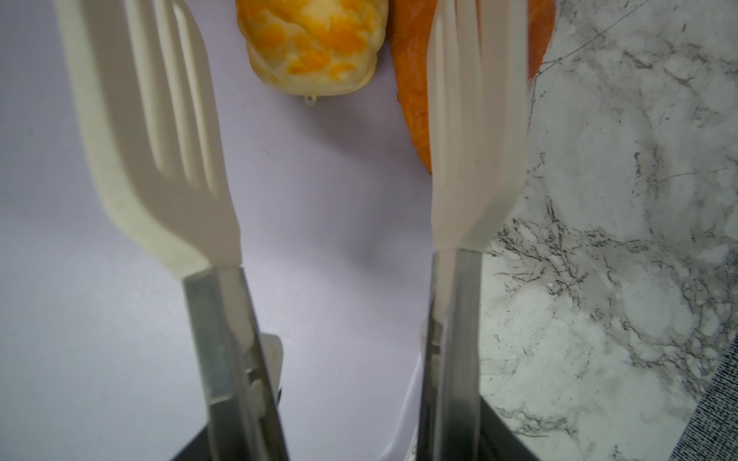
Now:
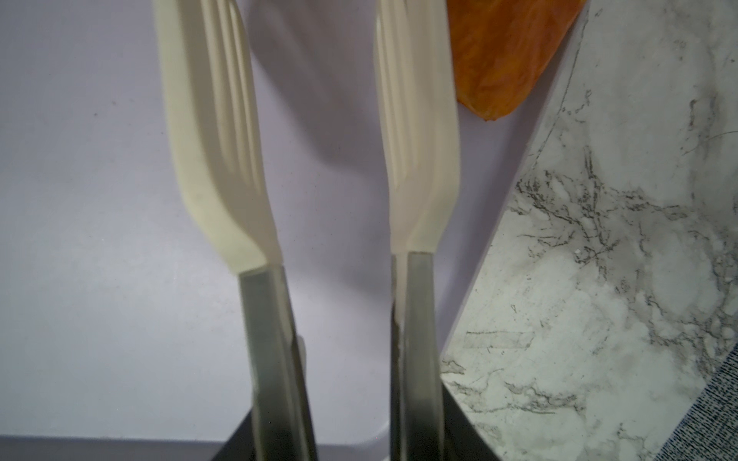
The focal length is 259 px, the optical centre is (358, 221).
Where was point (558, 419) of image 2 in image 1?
[551, 442]
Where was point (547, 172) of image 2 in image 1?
[514, 219]
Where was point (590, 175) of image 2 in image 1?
[553, 220]
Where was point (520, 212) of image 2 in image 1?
[494, 254]
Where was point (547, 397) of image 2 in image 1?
[537, 420]
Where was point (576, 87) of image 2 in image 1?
[532, 151]
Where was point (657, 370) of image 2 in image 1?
[644, 391]
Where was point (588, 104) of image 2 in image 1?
[544, 163]
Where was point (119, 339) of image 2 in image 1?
[160, 377]
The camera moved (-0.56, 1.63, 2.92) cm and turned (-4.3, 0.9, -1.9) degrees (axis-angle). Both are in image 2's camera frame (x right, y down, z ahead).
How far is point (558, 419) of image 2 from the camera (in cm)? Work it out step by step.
Match in image 1: (551, 442)
Lens distortion: small, but non-square pixels can throw off triangulation
Estimated depth ~ 21.7 cm
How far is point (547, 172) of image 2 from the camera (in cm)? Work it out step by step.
Match in image 1: (514, 219)
Lens distortion: small
Corrected for the turn = (514, 219) rotated by (4.3, -0.9, 1.9) degrees = (509, 205)
Shift in x = 509 - 547 = -38 px
Pixels from centre = 509 - 358 = 151 px
Depth = (focal length * move right - pixels from centre * move ahead) / shift = (259 * (-0.56) - 151 * 2.92) / (-38) = (-145.04 - 440.92) / (-38) = -585.96 / (-38) = 15.4 cm
